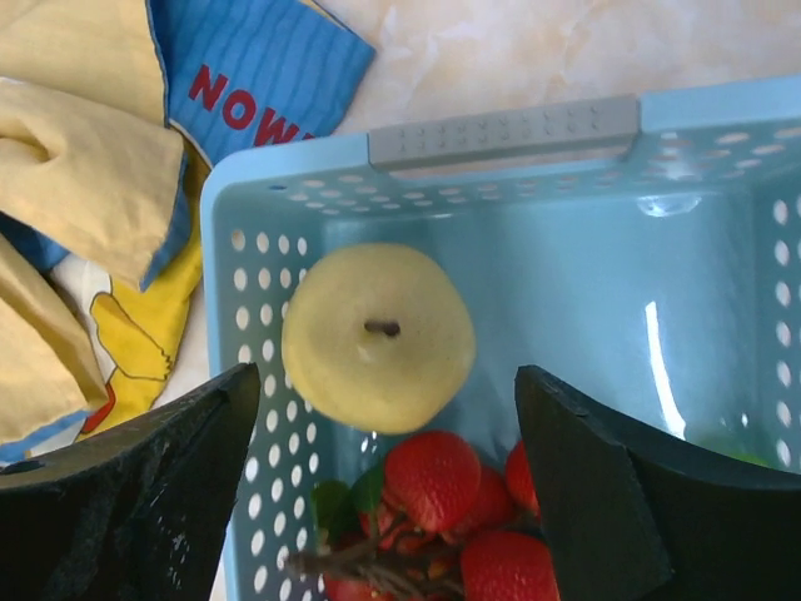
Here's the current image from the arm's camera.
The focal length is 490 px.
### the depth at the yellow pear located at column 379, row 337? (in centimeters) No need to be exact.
15

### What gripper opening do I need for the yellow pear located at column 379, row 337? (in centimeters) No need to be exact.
7

